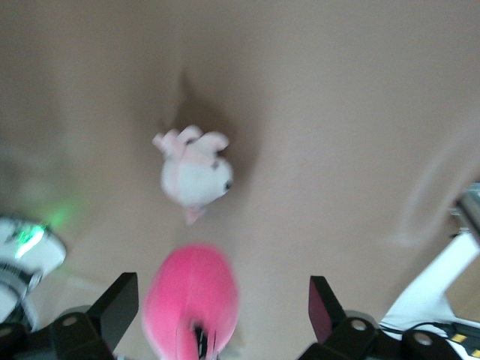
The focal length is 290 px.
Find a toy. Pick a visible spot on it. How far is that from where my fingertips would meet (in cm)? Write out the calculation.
Where the fingertips would meet: at (223, 293), depth ≈ 16.4 cm
Toy: at (197, 176), depth ≈ 54.0 cm
Ahead = object depth − fingertip depth = 54.0 − 16.4 = 37.6 cm
Right of the fingertips ≈ -7.2 cm
Down from the fingertips ≈ -7.4 cm
Total distance = √(ahead² + right² + down²) = √(37.6² + (-7.2)² + (-7.4)²) = 39.0 cm
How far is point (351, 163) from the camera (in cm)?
55.4
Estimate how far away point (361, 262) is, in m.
0.689
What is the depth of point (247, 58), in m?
0.480
